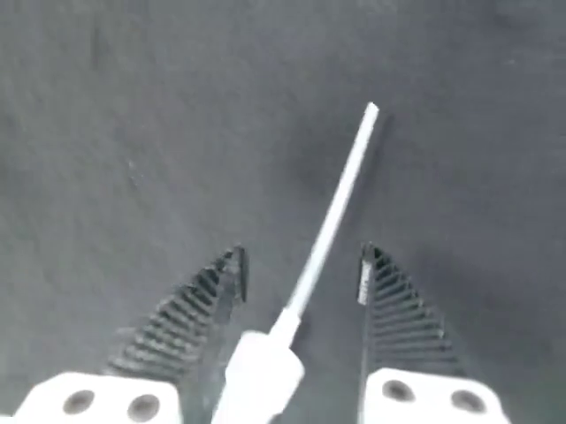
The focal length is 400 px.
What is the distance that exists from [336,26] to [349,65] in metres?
0.015

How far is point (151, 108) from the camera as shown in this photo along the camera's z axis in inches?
5.88

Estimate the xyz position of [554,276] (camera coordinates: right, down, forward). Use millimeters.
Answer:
(108, 27, 157)

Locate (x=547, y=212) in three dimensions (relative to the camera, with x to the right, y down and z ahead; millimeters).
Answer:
(103, 2, 154)

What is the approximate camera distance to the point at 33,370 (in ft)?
0.540

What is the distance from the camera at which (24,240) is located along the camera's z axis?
0.155 metres

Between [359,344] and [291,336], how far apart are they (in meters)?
0.028

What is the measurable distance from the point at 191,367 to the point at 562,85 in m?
0.159

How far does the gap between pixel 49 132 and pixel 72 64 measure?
2.7 cm

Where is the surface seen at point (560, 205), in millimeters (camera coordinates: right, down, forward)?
(108, -1, 153)

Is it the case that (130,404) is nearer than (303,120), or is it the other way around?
(130,404)

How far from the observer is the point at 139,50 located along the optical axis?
0.147 m

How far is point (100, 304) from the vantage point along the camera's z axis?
0.523 feet

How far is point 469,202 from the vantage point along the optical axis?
0.503ft

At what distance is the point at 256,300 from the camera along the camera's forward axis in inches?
6.28

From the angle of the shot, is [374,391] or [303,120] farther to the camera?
[303,120]

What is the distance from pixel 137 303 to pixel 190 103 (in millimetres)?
81

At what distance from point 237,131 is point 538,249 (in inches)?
4.89

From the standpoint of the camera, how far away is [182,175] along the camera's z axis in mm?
152

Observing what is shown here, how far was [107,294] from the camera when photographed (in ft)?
0.521
